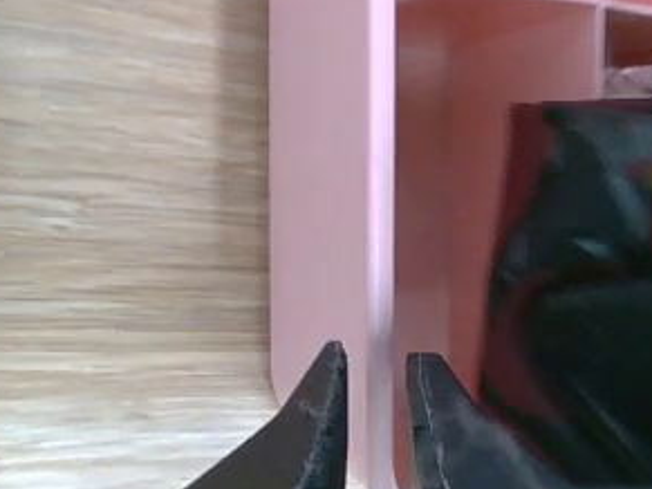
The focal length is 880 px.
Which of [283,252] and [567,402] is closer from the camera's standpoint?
[567,402]

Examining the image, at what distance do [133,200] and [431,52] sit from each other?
0.09 meters

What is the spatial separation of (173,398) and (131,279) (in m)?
0.03

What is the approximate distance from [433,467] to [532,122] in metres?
0.08

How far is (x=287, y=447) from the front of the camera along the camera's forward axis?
103 millimetres

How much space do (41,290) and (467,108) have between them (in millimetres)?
116

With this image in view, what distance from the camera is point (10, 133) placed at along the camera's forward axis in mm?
209

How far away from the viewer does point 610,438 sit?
132 mm

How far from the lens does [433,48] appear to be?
0.24m

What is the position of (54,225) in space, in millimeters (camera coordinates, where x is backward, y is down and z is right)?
(-213, -4, -63)

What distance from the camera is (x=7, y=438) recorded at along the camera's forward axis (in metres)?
0.21

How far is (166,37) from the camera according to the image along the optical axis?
222mm

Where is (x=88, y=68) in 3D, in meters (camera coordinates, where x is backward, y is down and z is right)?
(-0.215, -0.042, -0.056)

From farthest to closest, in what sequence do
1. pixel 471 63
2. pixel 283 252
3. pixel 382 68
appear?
pixel 471 63, pixel 283 252, pixel 382 68

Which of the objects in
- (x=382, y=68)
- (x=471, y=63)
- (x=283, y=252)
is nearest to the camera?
(x=382, y=68)

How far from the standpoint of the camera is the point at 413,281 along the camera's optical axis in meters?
0.24

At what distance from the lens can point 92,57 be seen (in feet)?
0.71

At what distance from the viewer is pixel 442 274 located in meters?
0.24

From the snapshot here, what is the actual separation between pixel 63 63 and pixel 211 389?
0.286 ft

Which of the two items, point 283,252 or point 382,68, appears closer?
point 382,68

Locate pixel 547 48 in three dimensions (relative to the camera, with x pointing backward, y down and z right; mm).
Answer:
(-197, -44, 50)

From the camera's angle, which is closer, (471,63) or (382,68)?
(382,68)

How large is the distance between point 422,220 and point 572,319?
0.11 m
